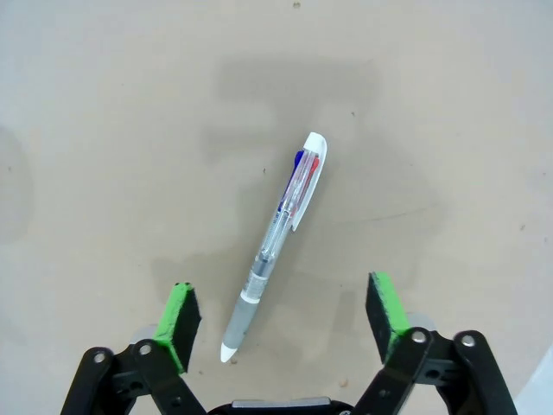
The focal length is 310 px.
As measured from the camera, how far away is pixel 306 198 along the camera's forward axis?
0.157 m

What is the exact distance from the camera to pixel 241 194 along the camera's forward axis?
157 millimetres

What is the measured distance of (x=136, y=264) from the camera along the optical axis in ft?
0.546

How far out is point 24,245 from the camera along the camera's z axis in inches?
6.36

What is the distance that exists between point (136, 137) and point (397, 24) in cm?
14.8

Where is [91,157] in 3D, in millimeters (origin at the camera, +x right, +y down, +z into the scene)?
(-102, -31, 149)

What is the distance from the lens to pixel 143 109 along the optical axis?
143mm

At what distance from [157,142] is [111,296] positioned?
0.100m

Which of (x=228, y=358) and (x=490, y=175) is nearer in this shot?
(x=490, y=175)

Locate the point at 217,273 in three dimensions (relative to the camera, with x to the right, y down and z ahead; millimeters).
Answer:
(-33, 33, 169)

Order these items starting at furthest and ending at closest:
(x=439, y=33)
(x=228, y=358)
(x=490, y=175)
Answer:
1. (x=228, y=358)
2. (x=490, y=175)
3. (x=439, y=33)

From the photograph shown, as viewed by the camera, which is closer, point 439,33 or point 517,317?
point 439,33

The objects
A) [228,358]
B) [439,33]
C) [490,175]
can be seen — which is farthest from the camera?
[228,358]

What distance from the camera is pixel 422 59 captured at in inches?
5.49

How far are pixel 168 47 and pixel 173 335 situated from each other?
5.19 inches

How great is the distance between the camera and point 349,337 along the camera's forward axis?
185mm

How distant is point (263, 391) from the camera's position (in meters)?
0.197

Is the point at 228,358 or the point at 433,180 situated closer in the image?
the point at 433,180

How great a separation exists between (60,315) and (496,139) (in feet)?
1.016

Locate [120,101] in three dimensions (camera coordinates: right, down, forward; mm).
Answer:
(-81, -58, 141)

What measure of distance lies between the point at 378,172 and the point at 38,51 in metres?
0.211

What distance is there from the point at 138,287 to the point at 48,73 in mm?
140

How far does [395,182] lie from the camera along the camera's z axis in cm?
15.8
